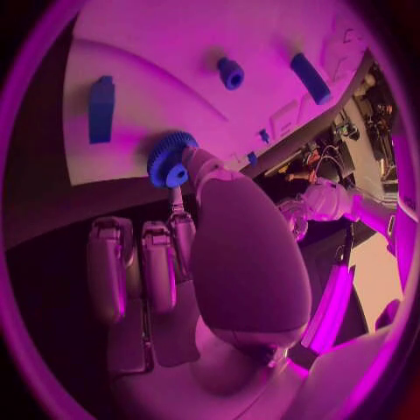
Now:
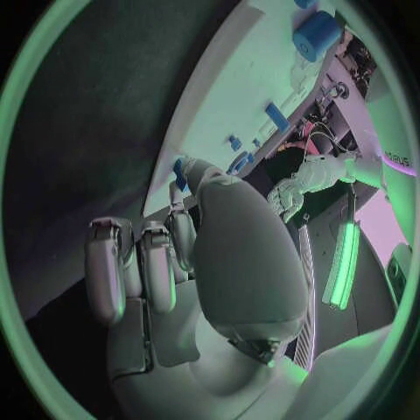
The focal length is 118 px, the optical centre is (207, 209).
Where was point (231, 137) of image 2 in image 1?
[224, 63]
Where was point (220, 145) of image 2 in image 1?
[200, 73]
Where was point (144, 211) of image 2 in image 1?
[72, 174]
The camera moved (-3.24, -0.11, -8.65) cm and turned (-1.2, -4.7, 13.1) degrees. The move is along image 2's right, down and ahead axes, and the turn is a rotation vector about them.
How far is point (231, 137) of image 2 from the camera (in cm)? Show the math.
Same point in image 1: (224, 63)
Lens distortion: too large to triangulate
Depth by eye ≈ 13.5 cm
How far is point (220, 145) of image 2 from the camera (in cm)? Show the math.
Same point in image 1: (200, 73)
Lens distortion: too large to triangulate
Depth by eye ≈ 14.0 cm
